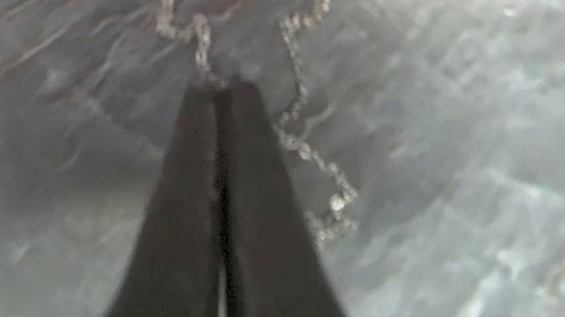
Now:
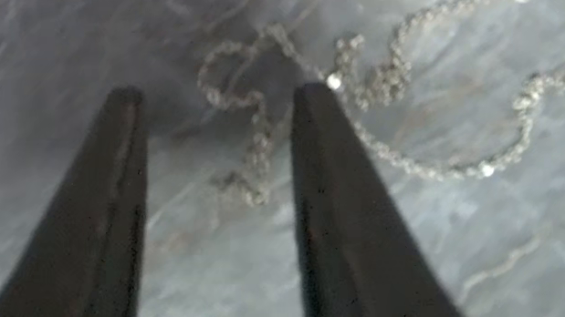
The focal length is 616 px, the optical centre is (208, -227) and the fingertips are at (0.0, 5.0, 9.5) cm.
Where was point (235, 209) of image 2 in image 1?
[0, 77]
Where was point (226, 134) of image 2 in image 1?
out of view
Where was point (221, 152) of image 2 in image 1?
out of view
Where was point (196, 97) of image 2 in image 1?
out of view
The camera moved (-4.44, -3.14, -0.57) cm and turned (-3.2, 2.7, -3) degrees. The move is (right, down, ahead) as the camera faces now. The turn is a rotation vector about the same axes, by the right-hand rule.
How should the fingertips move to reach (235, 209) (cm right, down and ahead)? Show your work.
Match in image 1: (0, 77)
Lens distortion: small
Without the rotation = (0, 77) rotated by (3.2, -2.7, 3) degrees = (-42, 28)
Disparity in x = -42 - 235 = -277 px
Pixels from centre = -42 - 208 = -250 px
Depth = (focal length * move right - pixels from centre * move ahead) / disparity = (616 * (-4.44) - (-250) * (-0.57)) / (-277) = (-2735.04 - 142.5) / (-277) = -2877.54 / (-277) = 10.4 cm
Right of the camera ~ 0.4 cm
Down from the camera ~ 6.9 cm
From the fingertips = (right, down, depth) - fingertips = (0.4, 6.9, 10.4) - (0.0, 5.0, 9.5) = (0.4, 1.9, 0.9) cm
Would the fingertips close on that exact spot? no
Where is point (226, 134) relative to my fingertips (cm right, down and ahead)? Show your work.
Match in image 1: out of view, so can't triangulate
Depth by eye ~ 10.2 cm
Right of the camera ~ 0.3 cm
Down from the camera ~ 5.6 cm
From the fingertips = (right, down, depth) - fingertips = (0.3, 5.6, 10.2) - (0.0, 5.0, 9.5) = (0.3, 0.6, 0.7) cm
Would the fingertips close on that exact spot? yes
